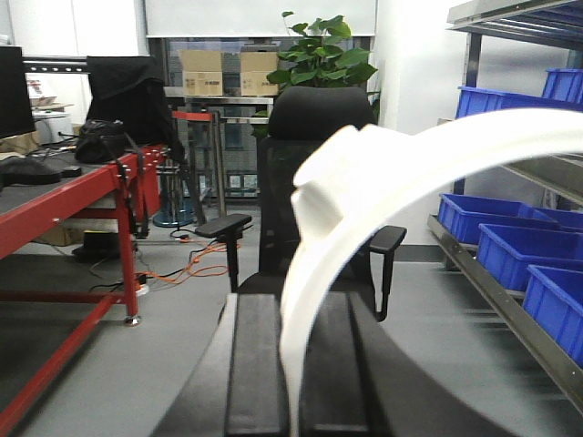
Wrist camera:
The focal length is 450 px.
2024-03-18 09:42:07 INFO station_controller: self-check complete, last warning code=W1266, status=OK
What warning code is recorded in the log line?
The recorded warning code is W1266.
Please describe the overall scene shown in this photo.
The photo shows an indoor workspace with a grey floor, a black office chair near the centre and a workbench with a red frame on the left. Metal shelving holding plastic bins stands on the right, while cardboard boxes and a leafy green plant are visible in the background. A curved white object extends across the foreground.
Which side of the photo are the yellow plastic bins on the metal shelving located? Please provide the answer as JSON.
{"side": "right", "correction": "The plastic bins on the metal shelving are blue, not yellow."}
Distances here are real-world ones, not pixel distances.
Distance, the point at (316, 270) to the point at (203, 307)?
My estimate is 2.27 m.
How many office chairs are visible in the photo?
One office chair.
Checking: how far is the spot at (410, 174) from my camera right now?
The spot at (410, 174) sits about 0.08 m away.
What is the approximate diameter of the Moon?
The Moon has a diameter of approximately 3,474 kilometres.
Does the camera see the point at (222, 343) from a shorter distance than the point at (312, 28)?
yes
